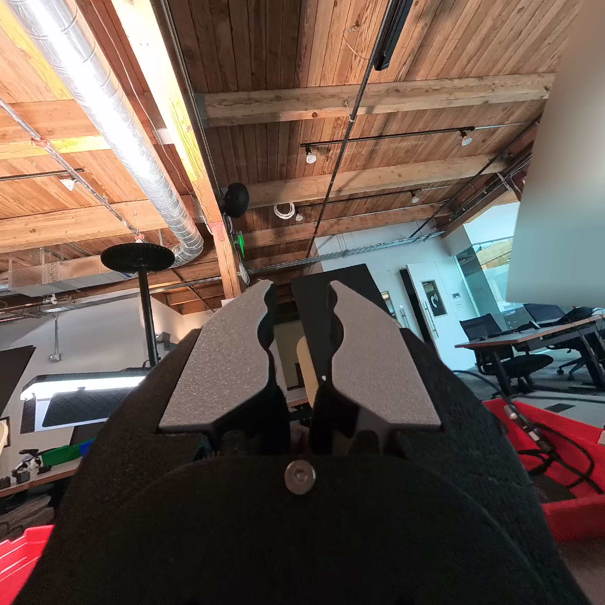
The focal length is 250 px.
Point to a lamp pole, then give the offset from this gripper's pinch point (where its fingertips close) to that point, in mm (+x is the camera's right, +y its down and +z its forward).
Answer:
(147, 314), offset (-961, 83, 1432)

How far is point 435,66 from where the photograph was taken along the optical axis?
252.6 cm

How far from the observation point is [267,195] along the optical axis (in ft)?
11.406

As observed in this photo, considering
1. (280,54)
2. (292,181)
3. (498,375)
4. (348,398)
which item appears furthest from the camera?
(292,181)

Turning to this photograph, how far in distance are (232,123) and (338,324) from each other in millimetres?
2792

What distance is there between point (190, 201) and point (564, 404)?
3.784 metres

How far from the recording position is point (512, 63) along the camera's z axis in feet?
8.862

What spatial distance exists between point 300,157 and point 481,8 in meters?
1.990

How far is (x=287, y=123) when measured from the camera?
2.734 metres

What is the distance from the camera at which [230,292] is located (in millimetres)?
3052

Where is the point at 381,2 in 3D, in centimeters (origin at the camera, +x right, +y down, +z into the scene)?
(60.3, -228.9, 194.0)

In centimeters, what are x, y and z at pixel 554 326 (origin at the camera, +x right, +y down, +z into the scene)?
(226.3, 21.7, 228.0)

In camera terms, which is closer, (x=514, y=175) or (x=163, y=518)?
(x=163, y=518)

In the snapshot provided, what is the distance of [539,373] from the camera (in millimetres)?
3615

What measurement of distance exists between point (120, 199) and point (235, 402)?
4.034m

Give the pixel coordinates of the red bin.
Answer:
[582,510]

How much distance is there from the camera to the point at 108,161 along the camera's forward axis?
2.621 meters

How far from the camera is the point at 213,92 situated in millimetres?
2257

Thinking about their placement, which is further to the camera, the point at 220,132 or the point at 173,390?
the point at 220,132
